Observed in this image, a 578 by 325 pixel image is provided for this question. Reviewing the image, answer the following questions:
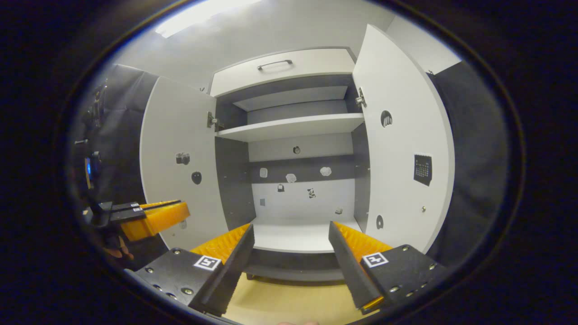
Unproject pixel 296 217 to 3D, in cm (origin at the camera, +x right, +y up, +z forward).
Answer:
(3.7, -28.5, 65.0)

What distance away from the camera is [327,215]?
0.628 m

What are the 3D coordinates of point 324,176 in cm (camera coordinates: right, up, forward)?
(15.9, -5.5, 62.2)

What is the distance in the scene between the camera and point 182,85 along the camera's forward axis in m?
0.269

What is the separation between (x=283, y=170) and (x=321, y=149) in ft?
0.655

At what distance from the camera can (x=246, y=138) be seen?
56.2 cm

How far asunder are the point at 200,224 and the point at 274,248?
254 mm

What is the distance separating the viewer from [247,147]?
66.0 centimetres

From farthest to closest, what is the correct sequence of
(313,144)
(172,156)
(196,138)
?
(313,144) → (196,138) → (172,156)

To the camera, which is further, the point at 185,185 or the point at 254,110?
the point at 254,110

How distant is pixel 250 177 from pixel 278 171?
142 mm

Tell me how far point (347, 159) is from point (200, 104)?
2.051ft

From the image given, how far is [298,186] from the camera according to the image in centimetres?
64.0

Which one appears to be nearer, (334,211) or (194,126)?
(194,126)

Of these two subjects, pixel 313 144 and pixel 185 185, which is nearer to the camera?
pixel 185 185

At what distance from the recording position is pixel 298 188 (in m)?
0.640

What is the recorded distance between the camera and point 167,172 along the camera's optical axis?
0.850 feet

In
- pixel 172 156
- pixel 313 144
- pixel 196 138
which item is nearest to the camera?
pixel 172 156

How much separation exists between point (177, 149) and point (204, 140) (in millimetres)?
112

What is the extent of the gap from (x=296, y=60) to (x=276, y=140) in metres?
0.403

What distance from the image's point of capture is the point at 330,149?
61.2 centimetres

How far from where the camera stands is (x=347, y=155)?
1.960 feet

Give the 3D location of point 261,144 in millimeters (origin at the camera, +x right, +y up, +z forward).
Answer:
(-128, 112, 652)
